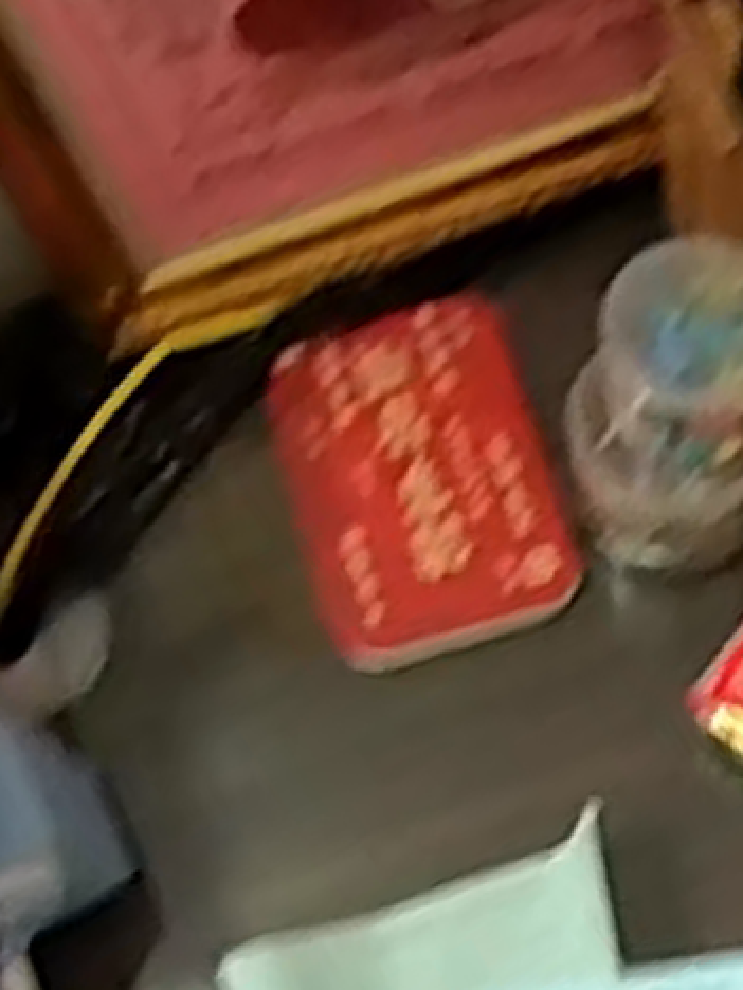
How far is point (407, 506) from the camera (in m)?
0.736
